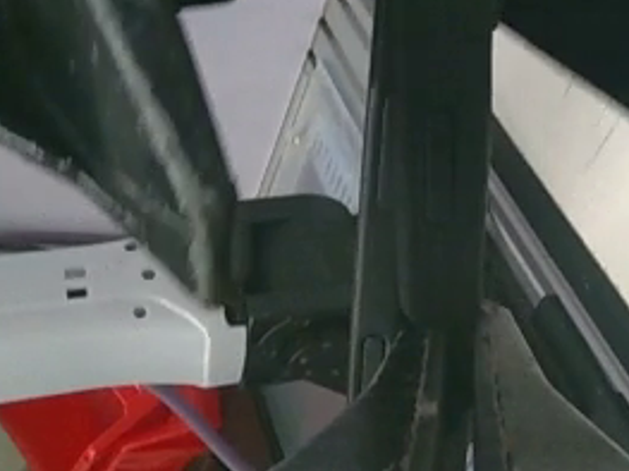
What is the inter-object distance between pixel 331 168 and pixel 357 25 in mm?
106

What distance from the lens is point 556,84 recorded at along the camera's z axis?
1.517ft

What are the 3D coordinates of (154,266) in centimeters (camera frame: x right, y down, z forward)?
(-6.8, 1.3, 42.6)

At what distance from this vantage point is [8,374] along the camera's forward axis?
40.5cm

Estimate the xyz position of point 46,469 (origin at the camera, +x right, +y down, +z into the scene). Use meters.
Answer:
(-0.222, 0.197, 0.837)

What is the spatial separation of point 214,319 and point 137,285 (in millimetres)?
36

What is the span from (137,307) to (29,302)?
4.2 centimetres

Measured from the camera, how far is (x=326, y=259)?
0.435m

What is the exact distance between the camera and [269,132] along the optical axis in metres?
0.799

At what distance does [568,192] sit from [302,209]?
0.131m

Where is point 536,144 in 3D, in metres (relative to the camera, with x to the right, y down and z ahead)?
(0.116, -0.048, 0.475)

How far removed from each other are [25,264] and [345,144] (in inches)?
11.83

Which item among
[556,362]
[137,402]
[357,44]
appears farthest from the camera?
[137,402]

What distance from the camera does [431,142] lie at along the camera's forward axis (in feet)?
0.381

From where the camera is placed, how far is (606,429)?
0.416 metres

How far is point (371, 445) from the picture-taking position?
3.56 inches

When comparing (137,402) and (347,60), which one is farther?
(137,402)

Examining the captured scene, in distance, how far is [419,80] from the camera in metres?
0.113

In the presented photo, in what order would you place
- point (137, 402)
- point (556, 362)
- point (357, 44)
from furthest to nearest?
point (137, 402)
point (357, 44)
point (556, 362)

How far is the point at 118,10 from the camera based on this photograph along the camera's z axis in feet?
0.318

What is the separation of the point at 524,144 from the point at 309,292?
0.149m

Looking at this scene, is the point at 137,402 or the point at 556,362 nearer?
the point at 556,362
